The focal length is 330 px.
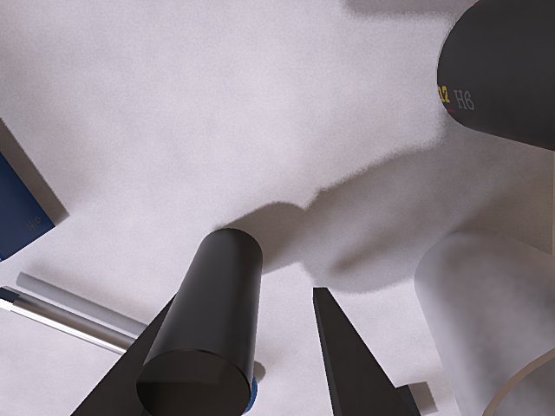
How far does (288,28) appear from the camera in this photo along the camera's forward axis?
5.14 inches

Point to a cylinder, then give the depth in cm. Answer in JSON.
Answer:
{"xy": [208, 334], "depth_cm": 9.6}

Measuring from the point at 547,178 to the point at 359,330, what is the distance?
0.120 m

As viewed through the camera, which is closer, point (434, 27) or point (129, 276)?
point (434, 27)

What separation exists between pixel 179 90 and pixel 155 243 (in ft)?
0.247

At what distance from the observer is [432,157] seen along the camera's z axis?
0.490 feet

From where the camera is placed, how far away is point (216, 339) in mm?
95

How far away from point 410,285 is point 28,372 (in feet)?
0.754

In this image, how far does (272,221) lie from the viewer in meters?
0.161

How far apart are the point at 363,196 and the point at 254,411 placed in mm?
156

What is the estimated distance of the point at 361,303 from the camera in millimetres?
179

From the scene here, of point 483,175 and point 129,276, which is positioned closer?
point 483,175

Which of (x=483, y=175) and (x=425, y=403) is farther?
(x=425, y=403)

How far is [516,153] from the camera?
0.149 metres

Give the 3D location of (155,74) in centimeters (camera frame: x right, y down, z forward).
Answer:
(-5.1, -5.6, 13.7)

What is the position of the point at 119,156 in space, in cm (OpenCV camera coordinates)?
(-7.2, -2.3, 15.0)

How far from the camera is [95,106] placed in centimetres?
14.2

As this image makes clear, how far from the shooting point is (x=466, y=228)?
0.162 meters

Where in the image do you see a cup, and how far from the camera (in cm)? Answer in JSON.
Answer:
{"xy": [492, 321], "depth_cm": 10.7}
